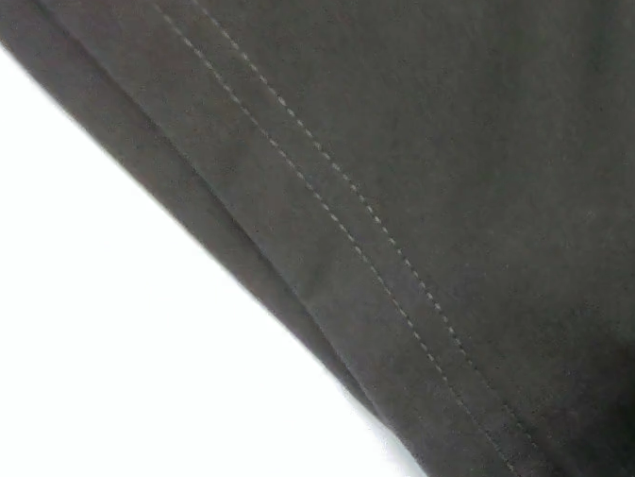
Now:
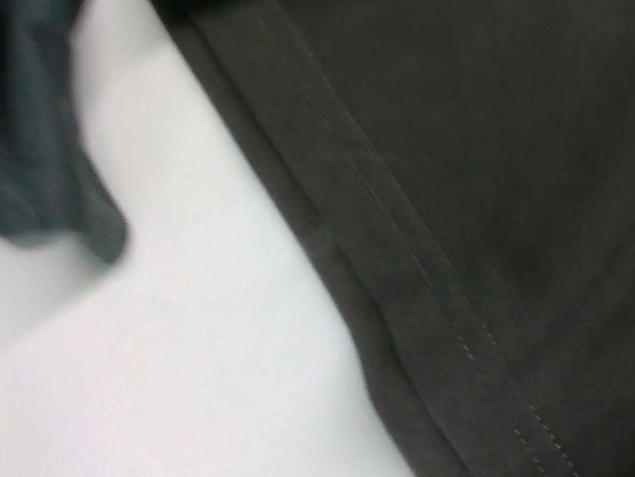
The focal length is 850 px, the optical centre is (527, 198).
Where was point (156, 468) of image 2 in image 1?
out of view
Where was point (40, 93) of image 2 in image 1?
out of view
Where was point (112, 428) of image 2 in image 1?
out of view
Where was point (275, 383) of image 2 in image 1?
out of view
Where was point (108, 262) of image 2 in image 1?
out of view
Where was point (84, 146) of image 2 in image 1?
out of view
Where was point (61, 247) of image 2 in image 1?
out of view
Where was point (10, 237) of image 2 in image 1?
out of view
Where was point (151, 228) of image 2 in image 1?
out of view
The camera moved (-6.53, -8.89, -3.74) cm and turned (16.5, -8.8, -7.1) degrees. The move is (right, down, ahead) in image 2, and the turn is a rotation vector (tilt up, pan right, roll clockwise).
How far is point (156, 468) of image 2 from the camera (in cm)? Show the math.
In image 1: out of view, so can't triangulate
Depth by eye ≈ 22.0 cm
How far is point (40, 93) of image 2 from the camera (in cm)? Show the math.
In image 1: out of view, so can't triangulate
Depth by eye ≈ 21.9 cm
